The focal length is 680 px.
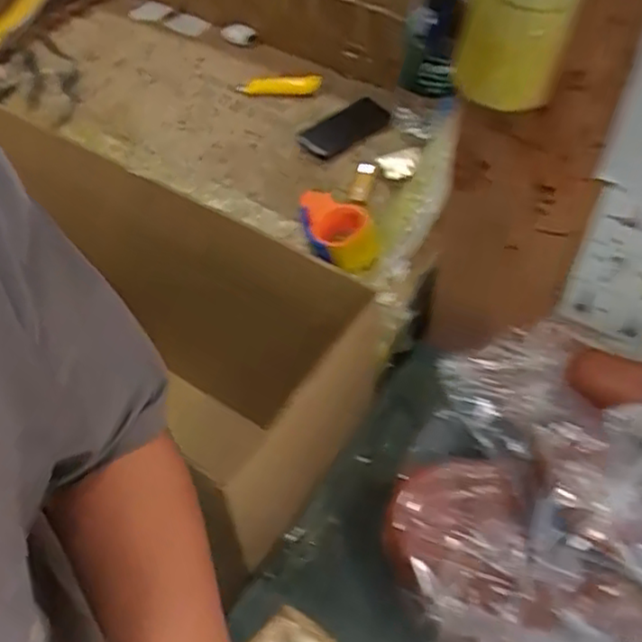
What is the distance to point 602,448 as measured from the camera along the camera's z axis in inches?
23.37

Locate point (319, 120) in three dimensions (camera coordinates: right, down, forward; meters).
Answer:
(-0.002, -0.365, 1.246)

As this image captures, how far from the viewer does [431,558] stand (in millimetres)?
695

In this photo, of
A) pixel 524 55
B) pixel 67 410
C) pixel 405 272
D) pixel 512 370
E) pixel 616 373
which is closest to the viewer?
pixel 67 410

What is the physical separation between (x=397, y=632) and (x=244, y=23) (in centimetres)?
112.8

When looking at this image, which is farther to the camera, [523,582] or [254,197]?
[254,197]

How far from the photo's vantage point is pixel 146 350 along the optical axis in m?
0.429

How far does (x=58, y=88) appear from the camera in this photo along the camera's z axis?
48.42 inches

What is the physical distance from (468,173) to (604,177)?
157 millimetres

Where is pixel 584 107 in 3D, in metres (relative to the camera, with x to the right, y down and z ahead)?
(0.234, -0.189, 0.607)

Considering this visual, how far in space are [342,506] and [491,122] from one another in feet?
1.586

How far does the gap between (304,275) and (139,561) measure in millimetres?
493

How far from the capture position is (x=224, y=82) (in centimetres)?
127.9

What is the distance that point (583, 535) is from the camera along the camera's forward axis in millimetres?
588

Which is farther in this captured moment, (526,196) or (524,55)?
(526,196)

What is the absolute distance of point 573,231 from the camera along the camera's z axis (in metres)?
0.716

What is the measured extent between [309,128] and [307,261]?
1.730 feet

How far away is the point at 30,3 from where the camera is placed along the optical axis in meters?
1.342

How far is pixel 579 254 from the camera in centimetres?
73.6

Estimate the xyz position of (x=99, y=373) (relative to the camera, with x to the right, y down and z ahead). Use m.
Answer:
(-0.118, 0.028, 0.365)

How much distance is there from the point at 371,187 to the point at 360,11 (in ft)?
1.228

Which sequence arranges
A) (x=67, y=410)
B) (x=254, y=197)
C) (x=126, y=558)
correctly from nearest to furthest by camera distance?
(x=67, y=410), (x=126, y=558), (x=254, y=197)

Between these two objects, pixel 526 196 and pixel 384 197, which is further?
pixel 384 197
